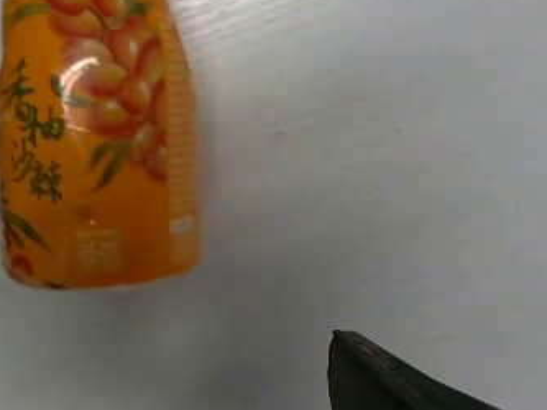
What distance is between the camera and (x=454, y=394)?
105 millimetres

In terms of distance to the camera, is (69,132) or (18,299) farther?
(18,299)

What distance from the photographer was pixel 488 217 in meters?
0.246

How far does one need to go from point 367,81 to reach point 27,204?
4.78 inches

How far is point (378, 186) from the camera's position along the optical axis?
0.783 ft

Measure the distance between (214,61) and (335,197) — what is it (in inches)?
2.52

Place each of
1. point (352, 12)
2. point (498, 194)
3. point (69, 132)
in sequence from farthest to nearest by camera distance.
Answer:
point (498, 194), point (352, 12), point (69, 132)

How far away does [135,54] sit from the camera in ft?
0.550

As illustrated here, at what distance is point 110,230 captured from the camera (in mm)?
170

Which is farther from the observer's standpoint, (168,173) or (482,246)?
(482,246)

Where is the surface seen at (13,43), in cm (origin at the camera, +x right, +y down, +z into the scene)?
(-6.7, -4.2, 16.4)

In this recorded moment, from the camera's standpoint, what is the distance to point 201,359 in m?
0.247

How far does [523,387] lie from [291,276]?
0.104 meters

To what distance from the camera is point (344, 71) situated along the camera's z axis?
0.228 m

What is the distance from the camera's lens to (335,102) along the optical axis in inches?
9.06

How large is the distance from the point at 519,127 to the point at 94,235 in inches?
6.00

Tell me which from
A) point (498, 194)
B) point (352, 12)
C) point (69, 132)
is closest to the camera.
point (69, 132)

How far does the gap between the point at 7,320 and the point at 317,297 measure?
119 mm

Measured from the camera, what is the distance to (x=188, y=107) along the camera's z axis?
0.186 meters

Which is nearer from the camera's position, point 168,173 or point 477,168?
point 168,173

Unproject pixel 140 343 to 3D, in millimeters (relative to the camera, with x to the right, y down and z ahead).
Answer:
(-51, 54, 242)

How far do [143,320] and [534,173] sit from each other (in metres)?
0.150

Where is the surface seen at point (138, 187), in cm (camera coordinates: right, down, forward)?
(-3.6, -0.5, 17.2)
